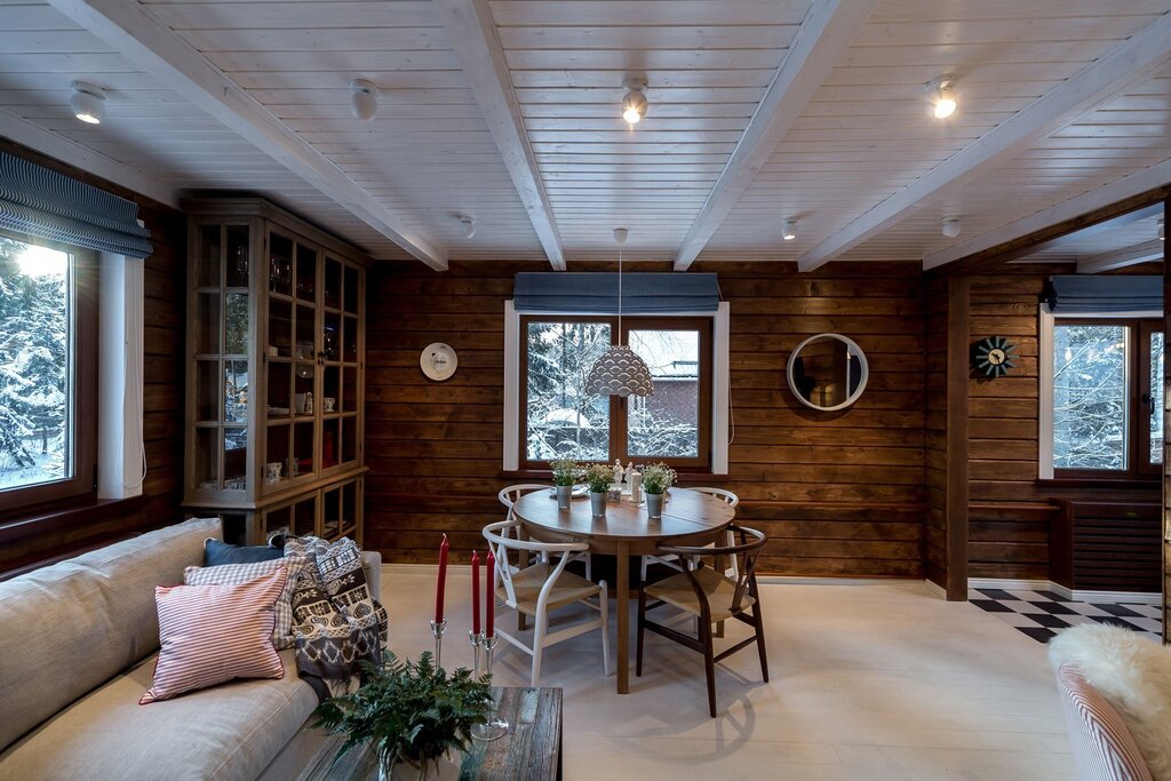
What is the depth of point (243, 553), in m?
2.08
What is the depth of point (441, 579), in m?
1.23
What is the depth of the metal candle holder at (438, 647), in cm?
124.3
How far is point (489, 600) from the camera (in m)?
1.25
